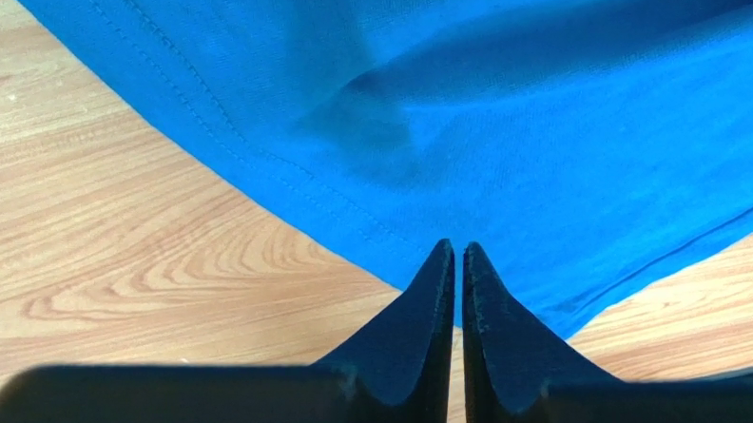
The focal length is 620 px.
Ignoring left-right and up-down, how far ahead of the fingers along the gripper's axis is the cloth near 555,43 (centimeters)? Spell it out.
four centimetres
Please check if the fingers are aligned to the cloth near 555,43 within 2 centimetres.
nope
